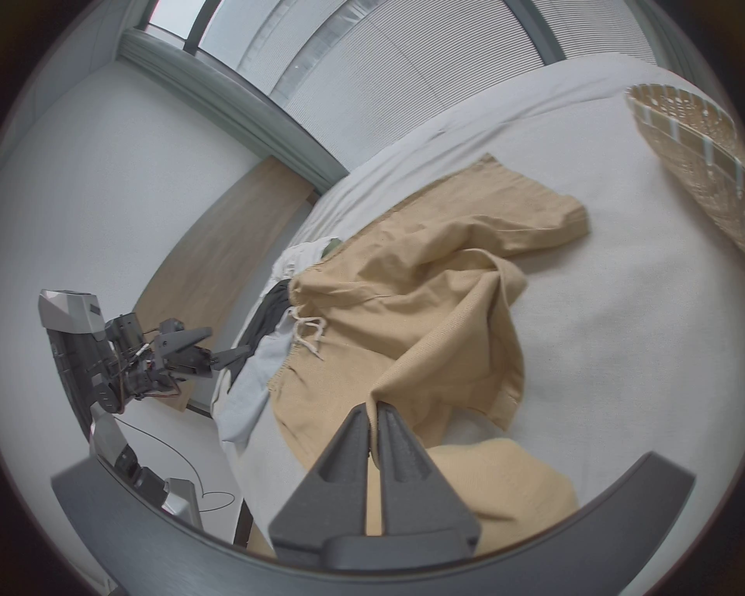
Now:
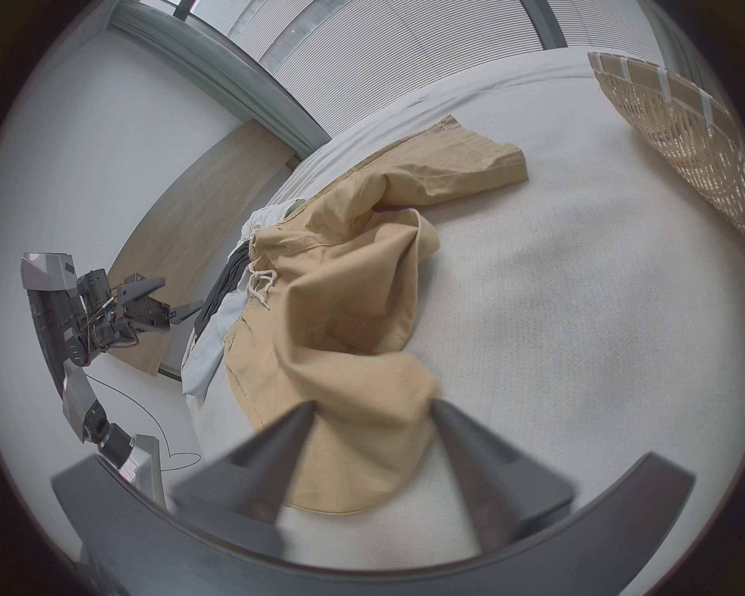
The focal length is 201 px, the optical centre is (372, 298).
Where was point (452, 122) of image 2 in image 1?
[491, 161]
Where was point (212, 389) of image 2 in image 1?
[257, 437]
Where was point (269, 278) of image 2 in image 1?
[317, 326]
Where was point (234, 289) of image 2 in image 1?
[272, 331]
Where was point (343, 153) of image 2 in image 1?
[371, 189]
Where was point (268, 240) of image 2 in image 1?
[315, 288]
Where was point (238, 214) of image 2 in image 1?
[264, 250]
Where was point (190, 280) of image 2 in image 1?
[219, 317]
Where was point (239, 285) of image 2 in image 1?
[278, 328]
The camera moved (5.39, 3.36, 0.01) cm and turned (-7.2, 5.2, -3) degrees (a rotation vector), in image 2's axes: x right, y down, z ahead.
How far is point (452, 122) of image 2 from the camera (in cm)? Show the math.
Match in image 1: (491, 161)
Lens distortion: too large to triangulate
Depth: about 23.0 cm
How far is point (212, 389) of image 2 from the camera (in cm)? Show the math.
Match in image 1: (257, 437)
Lens distortion: too large to triangulate
Depth: about 30.2 cm
